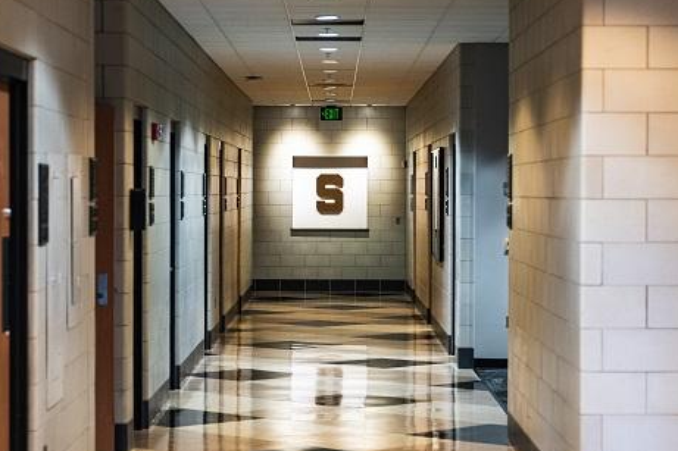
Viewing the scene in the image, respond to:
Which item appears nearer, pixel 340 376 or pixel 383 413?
pixel 383 413

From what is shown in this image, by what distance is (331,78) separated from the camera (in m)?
17.3

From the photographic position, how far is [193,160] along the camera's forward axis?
12796 mm

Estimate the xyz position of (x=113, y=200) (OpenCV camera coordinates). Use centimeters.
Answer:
(-128, -14, 880)

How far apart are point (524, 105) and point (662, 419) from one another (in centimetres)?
245

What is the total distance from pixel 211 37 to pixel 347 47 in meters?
1.44

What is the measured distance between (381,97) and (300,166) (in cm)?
331

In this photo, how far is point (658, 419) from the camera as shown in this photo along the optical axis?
22.2ft

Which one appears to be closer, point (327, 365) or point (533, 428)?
point (533, 428)

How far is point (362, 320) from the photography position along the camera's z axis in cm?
1820

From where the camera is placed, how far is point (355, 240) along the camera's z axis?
78.3ft

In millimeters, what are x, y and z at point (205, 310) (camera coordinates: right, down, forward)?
(-1241, 791, 14281)

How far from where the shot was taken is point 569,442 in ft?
23.3

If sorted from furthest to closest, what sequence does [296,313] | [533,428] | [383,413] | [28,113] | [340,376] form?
[296,313] → [340,376] → [383,413] → [533,428] → [28,113]

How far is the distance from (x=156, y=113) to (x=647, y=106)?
13.8 feet

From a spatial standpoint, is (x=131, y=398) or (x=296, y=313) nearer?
(x=131, y=398)

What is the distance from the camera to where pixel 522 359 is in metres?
8.76

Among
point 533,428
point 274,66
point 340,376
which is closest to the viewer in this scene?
point 533,428

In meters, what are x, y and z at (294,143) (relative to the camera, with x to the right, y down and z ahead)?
(-0.67, -1.26, 23.55)

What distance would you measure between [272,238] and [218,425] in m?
13.9

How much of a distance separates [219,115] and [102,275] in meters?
7.71

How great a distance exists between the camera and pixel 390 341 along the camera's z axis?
15642 millimetres

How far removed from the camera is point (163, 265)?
10.9 metres
